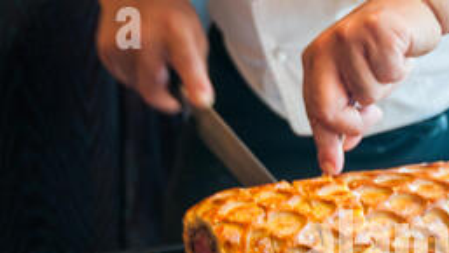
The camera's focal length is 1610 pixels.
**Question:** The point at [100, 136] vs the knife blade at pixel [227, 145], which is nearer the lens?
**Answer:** knife blade at pixel [227, 145]

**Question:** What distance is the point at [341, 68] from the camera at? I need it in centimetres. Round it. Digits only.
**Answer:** 108

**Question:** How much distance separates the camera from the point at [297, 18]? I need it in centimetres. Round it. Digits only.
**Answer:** 131

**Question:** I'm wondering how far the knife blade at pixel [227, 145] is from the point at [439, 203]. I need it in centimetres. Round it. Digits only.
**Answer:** 17

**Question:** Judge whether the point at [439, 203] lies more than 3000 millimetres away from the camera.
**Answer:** No.

